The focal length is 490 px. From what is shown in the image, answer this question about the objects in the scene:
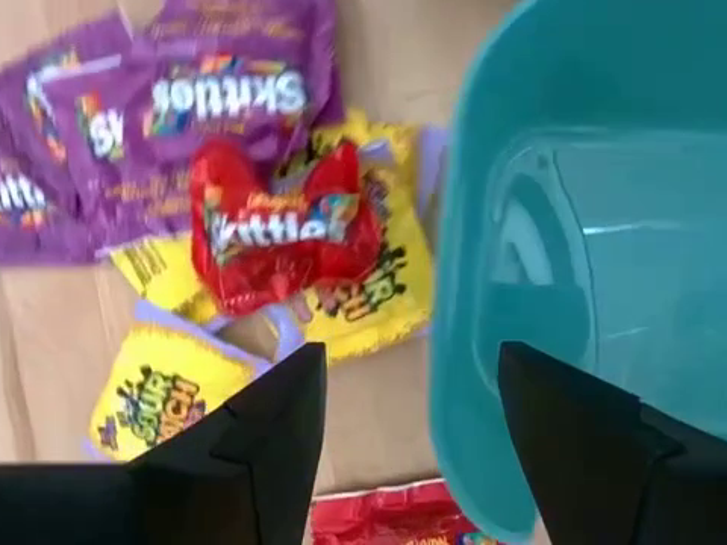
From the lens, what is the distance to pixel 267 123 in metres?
0.181

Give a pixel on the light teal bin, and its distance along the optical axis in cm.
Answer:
(638, 227), 18.6 cm

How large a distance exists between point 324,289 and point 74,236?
11.9cm

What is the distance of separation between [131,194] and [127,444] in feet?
0.359

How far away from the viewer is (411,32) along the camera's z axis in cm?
20.1

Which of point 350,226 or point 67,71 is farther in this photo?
point 67,71

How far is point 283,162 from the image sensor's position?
0.617 ft

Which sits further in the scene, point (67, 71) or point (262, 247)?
point (67, 71)

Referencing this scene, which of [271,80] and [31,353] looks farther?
[31,353]

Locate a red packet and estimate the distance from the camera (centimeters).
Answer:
(277, 233), 16.3 centimeters

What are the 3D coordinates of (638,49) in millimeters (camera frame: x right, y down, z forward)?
(81, -66, 144)

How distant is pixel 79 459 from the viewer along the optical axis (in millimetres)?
223

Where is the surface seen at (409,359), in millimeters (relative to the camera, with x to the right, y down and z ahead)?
(19, 36, 203)

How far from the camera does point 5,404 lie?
0.228 metres

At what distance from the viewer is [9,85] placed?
0.207m

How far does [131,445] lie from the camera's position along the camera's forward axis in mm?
215

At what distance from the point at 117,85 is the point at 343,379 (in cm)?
14.8

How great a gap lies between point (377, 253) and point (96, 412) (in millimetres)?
144

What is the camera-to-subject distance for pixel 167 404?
206 millimetres
